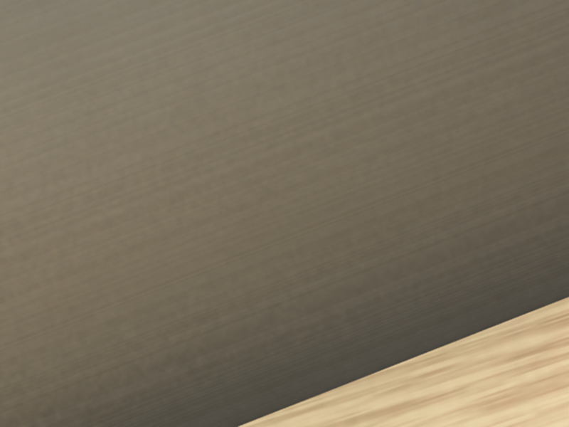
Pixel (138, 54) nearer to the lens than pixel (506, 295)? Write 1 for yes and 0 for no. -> 1
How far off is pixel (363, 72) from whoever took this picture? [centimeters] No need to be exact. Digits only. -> 33
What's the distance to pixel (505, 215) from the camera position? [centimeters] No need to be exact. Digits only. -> 38
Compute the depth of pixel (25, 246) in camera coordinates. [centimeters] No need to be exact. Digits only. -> 34
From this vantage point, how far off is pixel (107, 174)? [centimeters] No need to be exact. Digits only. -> 33
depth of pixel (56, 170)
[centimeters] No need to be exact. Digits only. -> 33
